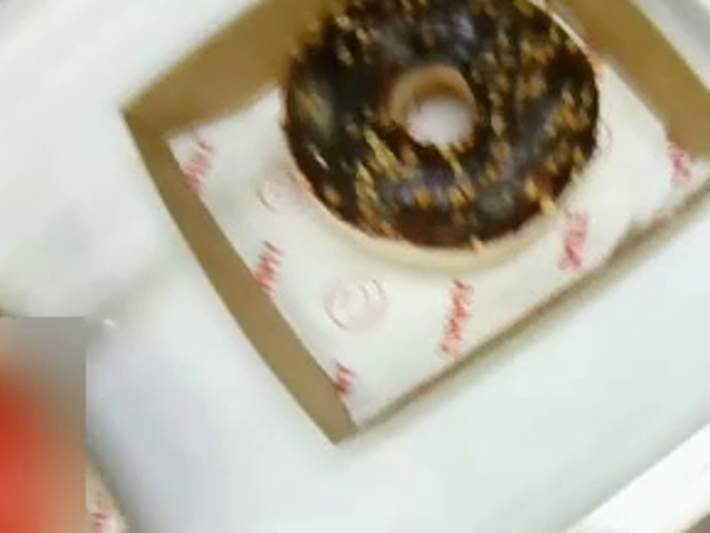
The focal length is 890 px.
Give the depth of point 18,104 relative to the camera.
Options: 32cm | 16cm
32cm

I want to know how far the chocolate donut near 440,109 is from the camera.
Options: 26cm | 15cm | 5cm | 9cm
26cm

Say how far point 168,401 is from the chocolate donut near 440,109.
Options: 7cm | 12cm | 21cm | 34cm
12cm

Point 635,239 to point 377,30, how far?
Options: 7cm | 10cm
10cm

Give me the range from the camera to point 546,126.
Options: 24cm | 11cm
24cm

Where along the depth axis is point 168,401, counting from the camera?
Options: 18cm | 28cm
28cm

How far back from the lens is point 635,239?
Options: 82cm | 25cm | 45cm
25cm

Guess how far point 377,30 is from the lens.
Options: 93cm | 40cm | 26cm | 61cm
26cm

